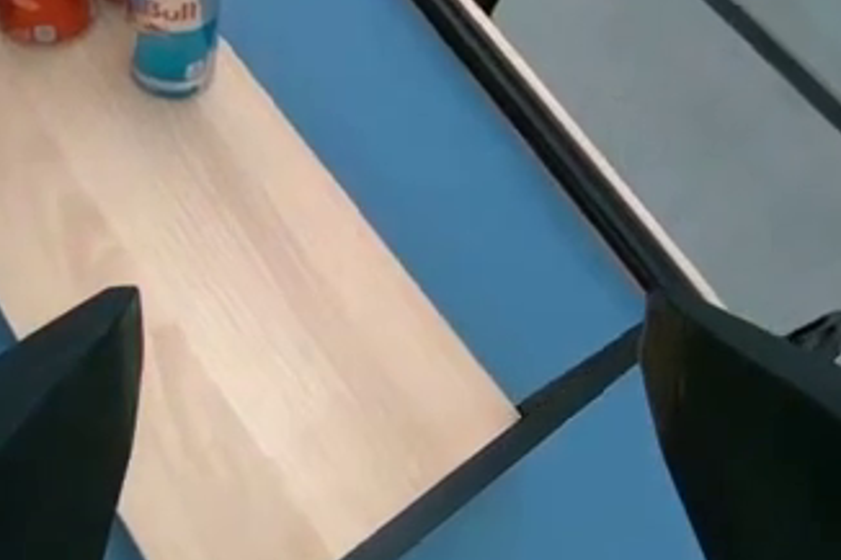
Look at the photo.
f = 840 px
- three-part end effector move to the shelf board @ (261,360) (inches): left: 1.8, down: 7.2 and forward: 11.0
